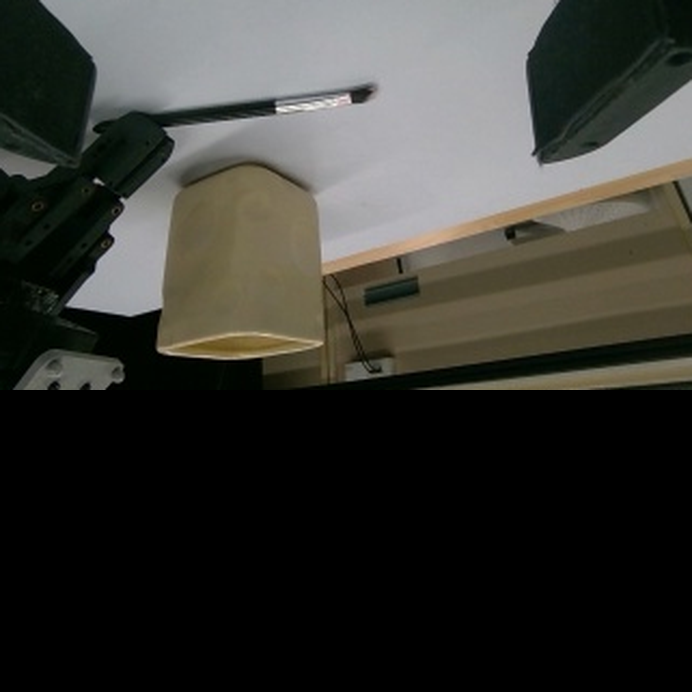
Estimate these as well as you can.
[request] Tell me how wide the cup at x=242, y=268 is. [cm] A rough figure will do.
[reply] 10 cm.
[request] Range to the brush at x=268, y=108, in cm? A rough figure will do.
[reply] 25 cm.
